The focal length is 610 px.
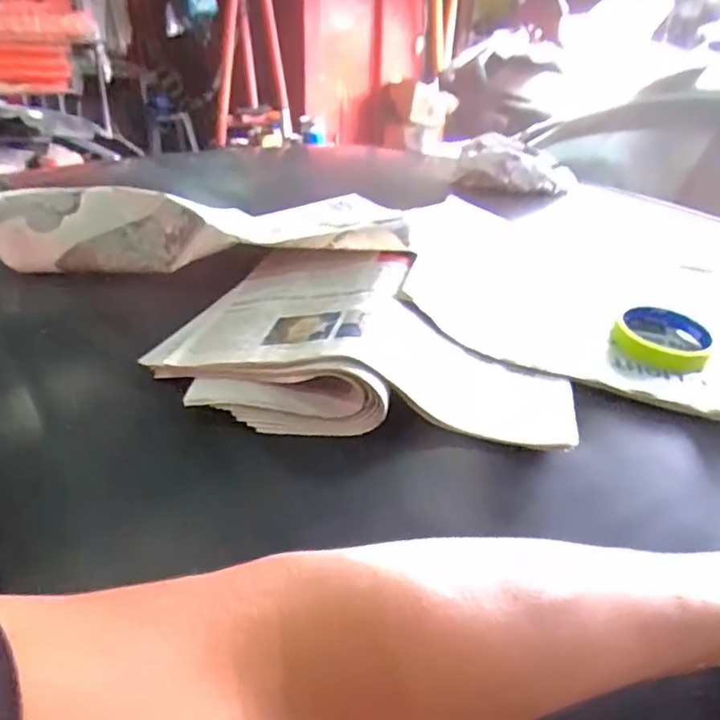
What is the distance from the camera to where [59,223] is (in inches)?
24.22

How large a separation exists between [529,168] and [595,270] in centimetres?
19.4

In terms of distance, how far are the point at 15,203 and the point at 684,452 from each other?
668 mm

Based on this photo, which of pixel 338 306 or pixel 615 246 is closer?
pixel 338 306

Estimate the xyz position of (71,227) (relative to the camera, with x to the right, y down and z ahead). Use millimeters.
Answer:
(-293, -134, 620)

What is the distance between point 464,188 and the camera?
3.122ft

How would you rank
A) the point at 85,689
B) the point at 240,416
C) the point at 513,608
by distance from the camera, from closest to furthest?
the point at 85,689 → the point at 513,608 → the point at 240,416

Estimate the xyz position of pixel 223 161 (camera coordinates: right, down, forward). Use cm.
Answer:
(-29.4, -42.8, 131.8)

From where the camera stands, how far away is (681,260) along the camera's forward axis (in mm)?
879

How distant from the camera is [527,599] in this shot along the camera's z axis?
225mm

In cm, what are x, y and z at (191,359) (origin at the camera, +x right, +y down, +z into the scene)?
(-12.8, 0.0, 46.3)

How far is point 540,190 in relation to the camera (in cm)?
94.1

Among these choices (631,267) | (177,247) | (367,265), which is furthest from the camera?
(631,267)

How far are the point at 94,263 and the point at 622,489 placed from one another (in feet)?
1.71

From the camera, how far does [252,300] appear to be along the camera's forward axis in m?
0.53

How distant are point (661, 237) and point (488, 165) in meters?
0.27

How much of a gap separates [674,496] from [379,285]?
0.880 ft

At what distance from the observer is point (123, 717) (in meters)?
0.16

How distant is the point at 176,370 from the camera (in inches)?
18.13

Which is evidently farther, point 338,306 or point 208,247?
point 208,247

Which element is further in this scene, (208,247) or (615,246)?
(615,246)

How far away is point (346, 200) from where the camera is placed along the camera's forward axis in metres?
0.86

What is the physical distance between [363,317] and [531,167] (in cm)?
61.0
